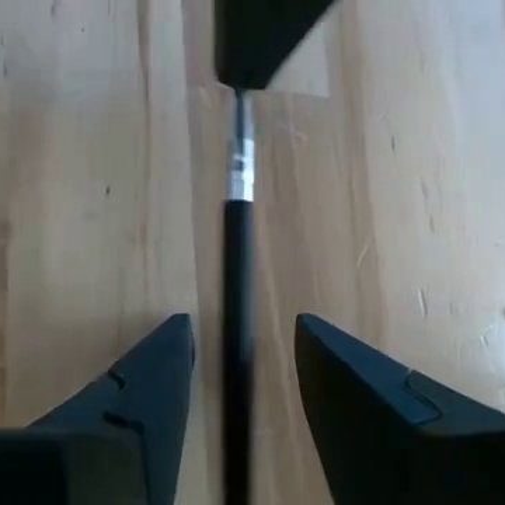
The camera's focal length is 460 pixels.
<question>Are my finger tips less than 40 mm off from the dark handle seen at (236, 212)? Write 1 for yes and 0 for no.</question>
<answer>1</answer>
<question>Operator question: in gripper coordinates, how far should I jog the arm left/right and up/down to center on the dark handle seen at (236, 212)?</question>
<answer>left 3 mm, up 25 mm</answer>
